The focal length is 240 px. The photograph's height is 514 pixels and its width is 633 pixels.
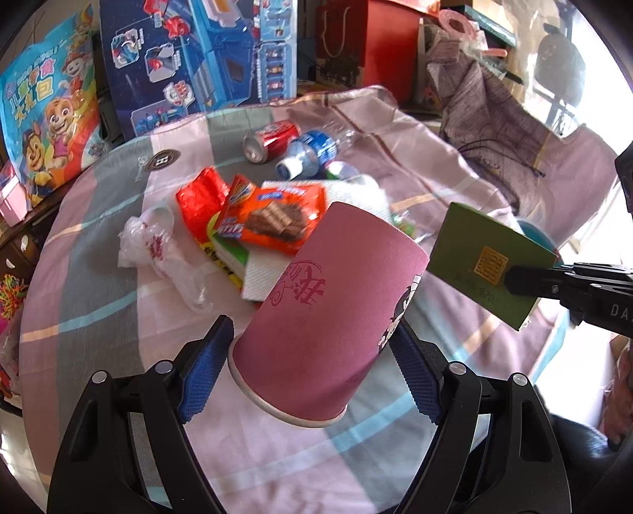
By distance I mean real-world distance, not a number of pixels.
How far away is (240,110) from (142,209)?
0.317 m

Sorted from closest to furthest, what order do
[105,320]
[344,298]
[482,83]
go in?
[344,298]
[105,320]
[482,83]

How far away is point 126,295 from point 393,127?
54.6 cm

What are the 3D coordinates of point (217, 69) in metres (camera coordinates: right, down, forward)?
(-0.193, -0.393, 0.371)

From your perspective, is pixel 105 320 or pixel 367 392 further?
pixel 105 320

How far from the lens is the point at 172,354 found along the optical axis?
186 millimetres

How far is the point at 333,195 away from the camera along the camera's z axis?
0.246 m

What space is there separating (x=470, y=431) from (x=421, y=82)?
2.997ft

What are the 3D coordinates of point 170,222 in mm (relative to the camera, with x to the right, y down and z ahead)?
(-168, -41, 257)

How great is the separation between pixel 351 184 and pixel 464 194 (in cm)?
23.4

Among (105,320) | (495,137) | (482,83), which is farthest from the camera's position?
(495,137)

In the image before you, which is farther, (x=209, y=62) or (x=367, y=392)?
(x=209, y=62)

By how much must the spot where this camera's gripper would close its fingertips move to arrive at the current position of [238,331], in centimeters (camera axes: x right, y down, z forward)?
(-6.4, 3.3, 7.5)

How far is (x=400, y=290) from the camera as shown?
0.294 feet

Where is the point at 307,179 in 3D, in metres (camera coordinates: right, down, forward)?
(-0.003, -0.119, 0.360)

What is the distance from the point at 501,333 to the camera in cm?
20.1

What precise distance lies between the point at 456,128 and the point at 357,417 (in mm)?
777

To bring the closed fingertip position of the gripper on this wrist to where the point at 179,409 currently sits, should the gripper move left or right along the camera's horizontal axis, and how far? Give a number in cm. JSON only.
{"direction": "left", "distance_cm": 4.0}

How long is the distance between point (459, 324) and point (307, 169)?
284 millimetres

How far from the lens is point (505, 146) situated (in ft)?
1.667

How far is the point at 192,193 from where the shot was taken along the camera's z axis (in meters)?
0.276

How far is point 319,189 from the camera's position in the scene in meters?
0.233

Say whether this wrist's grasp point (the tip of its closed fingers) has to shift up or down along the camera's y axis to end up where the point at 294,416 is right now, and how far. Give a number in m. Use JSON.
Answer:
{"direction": "down", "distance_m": 0.028}

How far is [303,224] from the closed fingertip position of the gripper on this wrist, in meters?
0.095

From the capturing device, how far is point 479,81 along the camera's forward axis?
42.7 centimetres

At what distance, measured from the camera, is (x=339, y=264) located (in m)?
0.088

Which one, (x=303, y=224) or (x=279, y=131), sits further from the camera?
(x=279, y=131)
